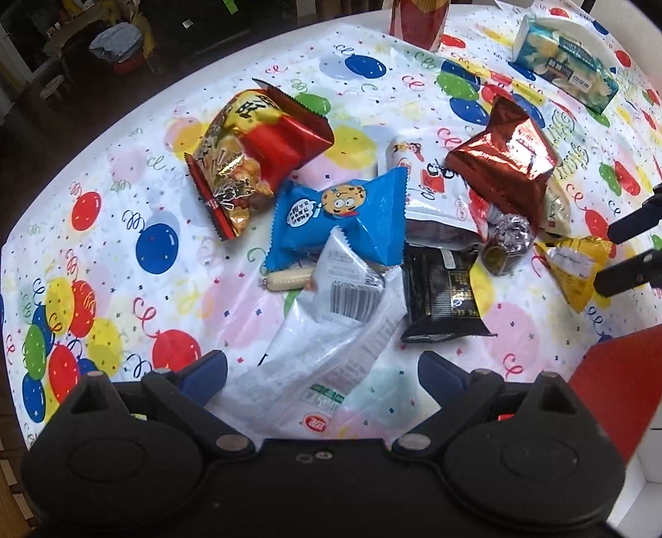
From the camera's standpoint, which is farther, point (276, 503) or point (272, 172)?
point (272, 172)

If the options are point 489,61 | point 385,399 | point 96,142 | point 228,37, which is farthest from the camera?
point 228,37

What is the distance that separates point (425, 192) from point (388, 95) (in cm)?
14.3

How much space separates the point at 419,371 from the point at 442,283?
5.5 centimetres

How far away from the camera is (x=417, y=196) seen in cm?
18.1

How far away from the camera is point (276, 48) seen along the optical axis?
0.292 metres

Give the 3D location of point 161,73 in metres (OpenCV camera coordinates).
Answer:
(-1.002, -1.279, 1.376)

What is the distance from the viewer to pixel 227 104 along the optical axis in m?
0.183

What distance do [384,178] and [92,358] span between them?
0.819ft

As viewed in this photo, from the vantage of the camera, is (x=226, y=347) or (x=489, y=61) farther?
(x=489, y=61)

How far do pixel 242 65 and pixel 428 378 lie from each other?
357 millimetres

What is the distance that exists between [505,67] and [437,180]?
0.289 m

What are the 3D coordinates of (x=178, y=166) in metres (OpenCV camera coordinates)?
(-0.128, -0.101, 0.234)

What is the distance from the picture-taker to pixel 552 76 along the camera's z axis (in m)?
0.269

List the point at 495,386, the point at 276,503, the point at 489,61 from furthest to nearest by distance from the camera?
the point at 489,61
the point at 495,386
the point at 276,503

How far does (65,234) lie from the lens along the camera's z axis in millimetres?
220

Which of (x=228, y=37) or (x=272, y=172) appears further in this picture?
(x=228, y=37)

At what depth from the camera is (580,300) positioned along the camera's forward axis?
0.578 feet

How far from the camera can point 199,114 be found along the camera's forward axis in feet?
0.837

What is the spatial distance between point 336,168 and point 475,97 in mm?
189

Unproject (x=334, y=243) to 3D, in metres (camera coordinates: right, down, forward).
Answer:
(0.005, -0.021, 0.166)

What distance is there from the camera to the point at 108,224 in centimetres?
21.9

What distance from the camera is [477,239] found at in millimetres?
183
